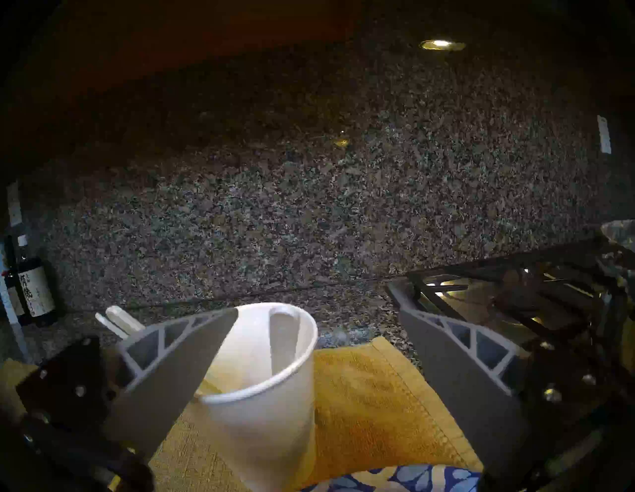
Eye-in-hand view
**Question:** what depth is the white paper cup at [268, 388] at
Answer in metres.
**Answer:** 0.098m

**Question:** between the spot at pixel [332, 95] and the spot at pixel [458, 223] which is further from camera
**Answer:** the spot at pixel [458, 223]

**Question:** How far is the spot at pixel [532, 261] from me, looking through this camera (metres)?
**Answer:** 0.400m

